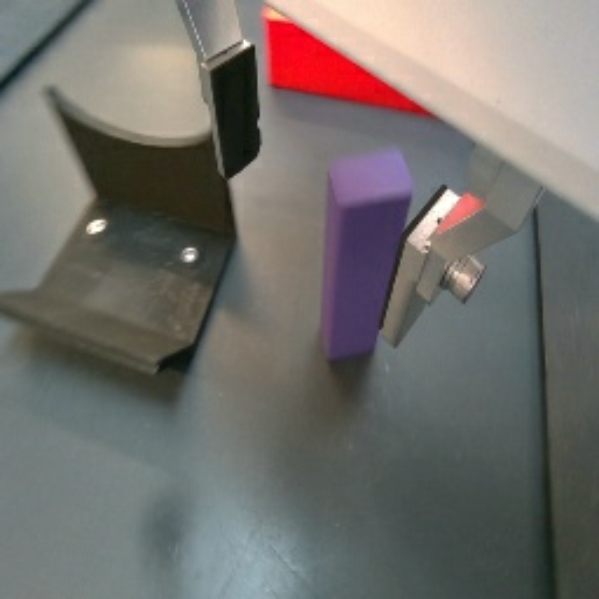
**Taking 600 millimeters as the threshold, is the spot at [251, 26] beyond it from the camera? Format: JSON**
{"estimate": false}

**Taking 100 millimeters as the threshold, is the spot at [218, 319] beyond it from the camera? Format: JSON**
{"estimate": true}

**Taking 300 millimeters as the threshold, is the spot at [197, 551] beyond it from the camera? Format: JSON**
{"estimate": false}

